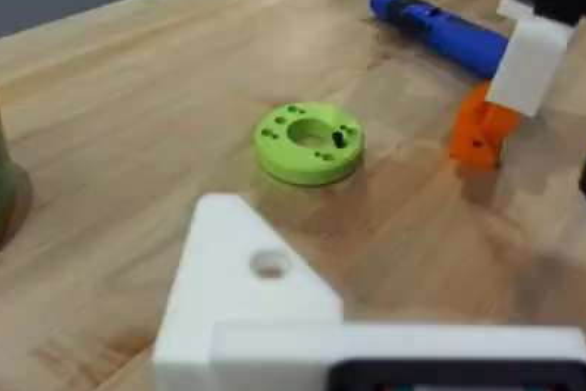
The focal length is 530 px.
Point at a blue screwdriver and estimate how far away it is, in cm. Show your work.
Pixel: (445, 31)
Edge pixels: (427, 46), (444, 11)
Size in the image = √((444 − 427)² + (46 − 11)²) = 39 px
Physical size ≈ 4.2 cm
Distance = focal length × physical size / size in the image = 530 × 4.2 / 39 = 57.1 cm
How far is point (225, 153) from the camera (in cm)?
43.9
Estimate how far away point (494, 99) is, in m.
0.37
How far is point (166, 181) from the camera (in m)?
0.41
